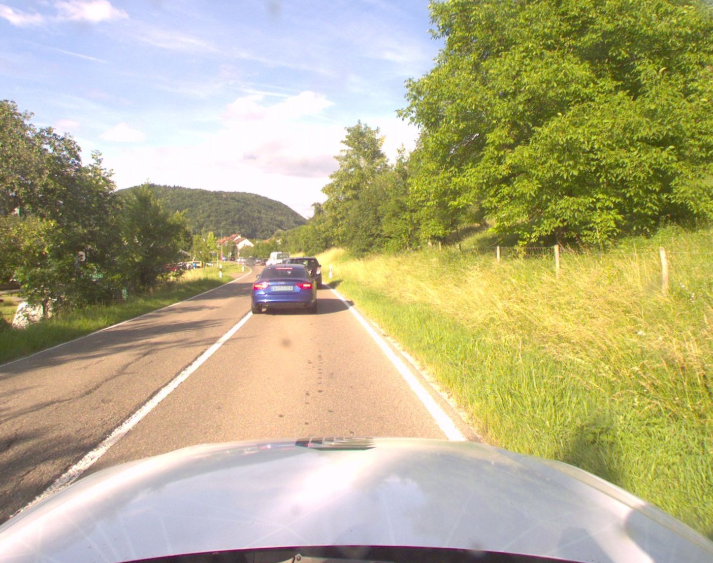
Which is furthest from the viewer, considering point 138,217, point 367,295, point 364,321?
point 138,217

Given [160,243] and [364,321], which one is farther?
[160,243]

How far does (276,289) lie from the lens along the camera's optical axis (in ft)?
41.0

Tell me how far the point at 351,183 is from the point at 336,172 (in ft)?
7.49

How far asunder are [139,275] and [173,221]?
9.41 feet

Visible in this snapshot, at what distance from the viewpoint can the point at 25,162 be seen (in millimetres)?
12606

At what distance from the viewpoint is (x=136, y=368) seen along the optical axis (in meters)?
6.62

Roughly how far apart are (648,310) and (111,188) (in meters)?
17.8

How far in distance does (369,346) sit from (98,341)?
5229 mm

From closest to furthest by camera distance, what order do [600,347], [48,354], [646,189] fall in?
1. [600,347]
2. [48,354]
3. [646,189]

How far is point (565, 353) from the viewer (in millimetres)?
6034

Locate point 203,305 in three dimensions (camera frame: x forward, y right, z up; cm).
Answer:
(1554, -513, -79)

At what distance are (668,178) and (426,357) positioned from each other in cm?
1173

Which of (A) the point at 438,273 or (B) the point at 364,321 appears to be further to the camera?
(A) the point at 438,273

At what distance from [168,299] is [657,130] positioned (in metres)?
15.7

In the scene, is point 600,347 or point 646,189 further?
point 646,189

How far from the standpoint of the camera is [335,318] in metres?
12.3

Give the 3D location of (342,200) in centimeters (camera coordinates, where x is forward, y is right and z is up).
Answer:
(4648, -155, 788)

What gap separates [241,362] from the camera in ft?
23.0

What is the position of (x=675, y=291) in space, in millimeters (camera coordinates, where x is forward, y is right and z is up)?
(7985, 5047, -136)

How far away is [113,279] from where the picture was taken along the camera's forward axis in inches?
745

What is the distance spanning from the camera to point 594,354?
5.91 meters

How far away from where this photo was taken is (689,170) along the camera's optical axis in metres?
13.4
